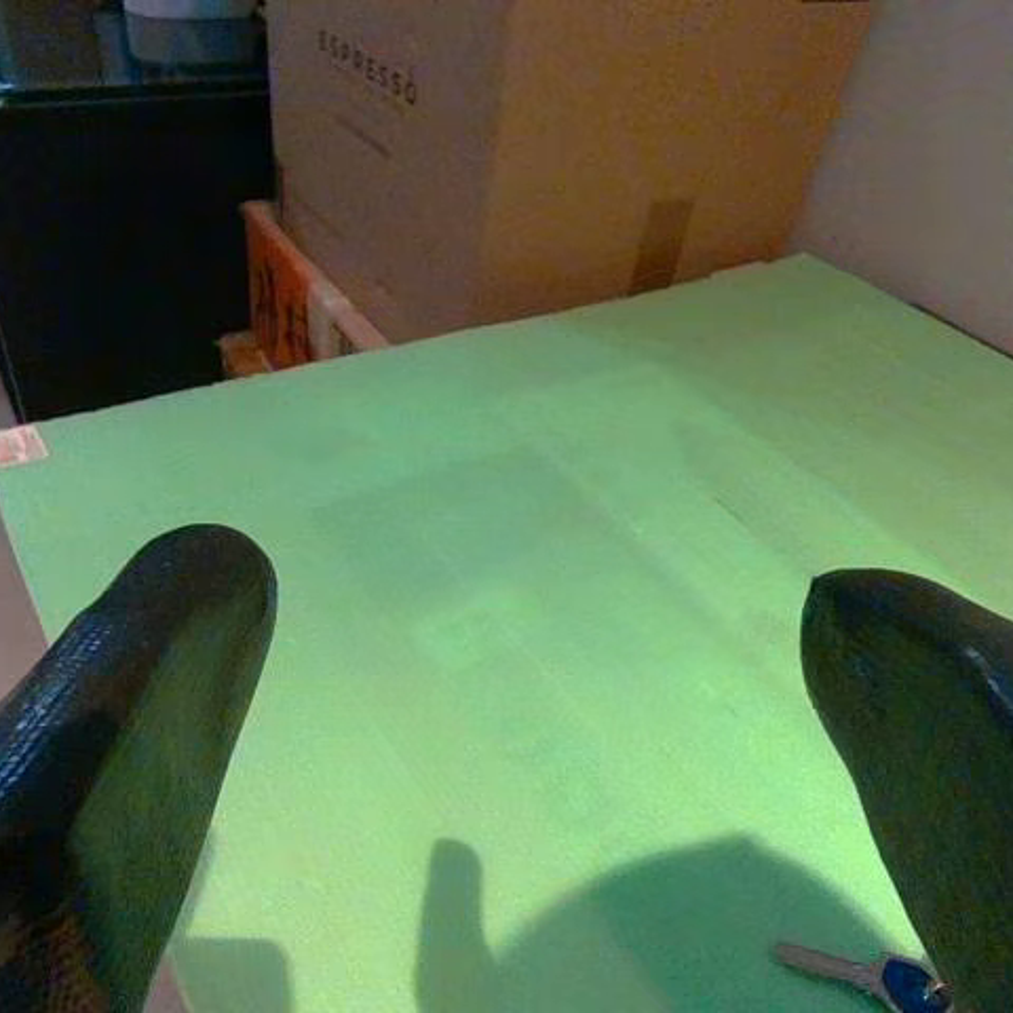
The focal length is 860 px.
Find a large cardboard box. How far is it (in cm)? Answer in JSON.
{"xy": [494, 159], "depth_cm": 50.0}
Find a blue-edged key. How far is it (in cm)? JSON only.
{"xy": [902, 982], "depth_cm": 23.8}
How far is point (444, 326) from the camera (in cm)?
59.9
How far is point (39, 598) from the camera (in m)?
0.313
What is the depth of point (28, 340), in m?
0.810
